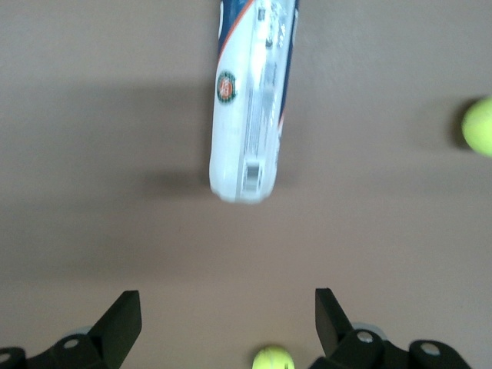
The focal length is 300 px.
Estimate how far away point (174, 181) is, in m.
0.380
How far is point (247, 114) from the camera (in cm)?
27.6
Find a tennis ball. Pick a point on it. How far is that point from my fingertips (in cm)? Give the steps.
Where the fingertips would meet: at (228, 294), depth ≈ 16.4 cm
Tennis ball: at (477, 121), depth ≈ 32.0 cm
Forward = object depth - fingertip depth = 32.0 - 16.4 = 15.6 cm
Right of the fingertips ≈ 26.0 cm
Down from the fingertips ≈ -13.0 cm
Straight-line distance = √(forward² + right² + down²) = √(15.6² + 26.0² + (-13.0)²) = 33.0 cm
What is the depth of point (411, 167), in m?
0.376
